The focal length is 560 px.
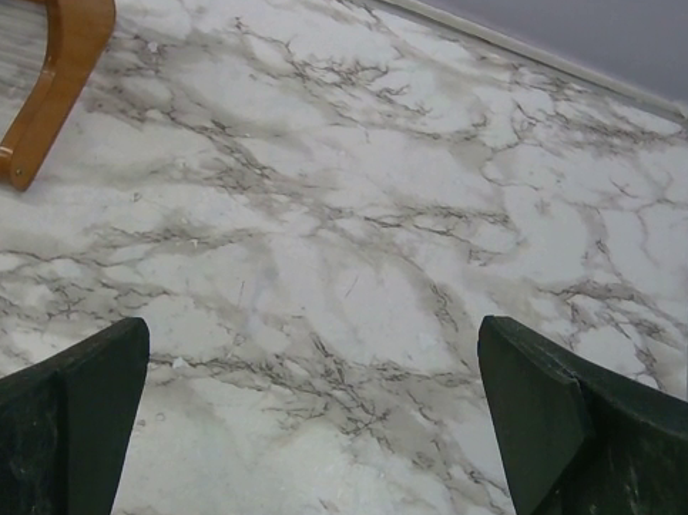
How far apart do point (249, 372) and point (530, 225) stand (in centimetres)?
26.6

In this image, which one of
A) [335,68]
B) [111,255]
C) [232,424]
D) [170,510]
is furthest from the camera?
[335,68]

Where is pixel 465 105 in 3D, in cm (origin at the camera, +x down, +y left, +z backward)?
(-14.2, -11.3, -52.4)

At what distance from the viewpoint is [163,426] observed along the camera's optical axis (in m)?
0.361

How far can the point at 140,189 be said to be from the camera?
426 mm

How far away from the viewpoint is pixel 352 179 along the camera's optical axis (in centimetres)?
46.6

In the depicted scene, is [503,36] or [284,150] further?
[503,36]

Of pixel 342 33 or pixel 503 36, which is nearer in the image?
pixel 342 33

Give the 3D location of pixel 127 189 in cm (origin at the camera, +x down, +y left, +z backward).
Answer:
(-5.1, 16.5, -42.4)

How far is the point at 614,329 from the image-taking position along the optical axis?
0.455m

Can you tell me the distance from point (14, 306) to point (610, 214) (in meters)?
0.485

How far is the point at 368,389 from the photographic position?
1.301 ft

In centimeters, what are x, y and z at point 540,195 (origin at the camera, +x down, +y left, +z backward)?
(-5.5, -17.4, -49.7)

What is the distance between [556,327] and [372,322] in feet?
0.492

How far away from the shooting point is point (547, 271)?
18.32 inches

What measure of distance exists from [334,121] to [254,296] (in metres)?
0.176

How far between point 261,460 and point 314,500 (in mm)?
42

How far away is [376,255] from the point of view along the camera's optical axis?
0.442 meters

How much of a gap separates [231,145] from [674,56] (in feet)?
1.454

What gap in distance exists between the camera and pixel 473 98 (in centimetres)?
53.0

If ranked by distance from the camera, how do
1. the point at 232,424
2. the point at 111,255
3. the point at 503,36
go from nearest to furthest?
the point at 232,424 → the point at 111,255 → the point at 503,36

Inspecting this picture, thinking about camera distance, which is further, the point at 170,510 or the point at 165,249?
the point at 165,249

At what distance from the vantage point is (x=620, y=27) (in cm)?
54.3
